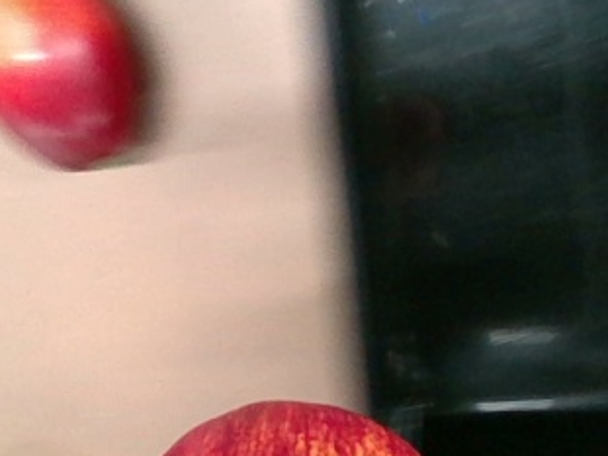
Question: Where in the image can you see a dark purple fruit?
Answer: I can't see the dark purple fruit here.

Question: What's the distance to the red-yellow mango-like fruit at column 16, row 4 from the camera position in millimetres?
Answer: 275 millimeters

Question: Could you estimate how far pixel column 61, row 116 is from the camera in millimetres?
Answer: 287 millimeters

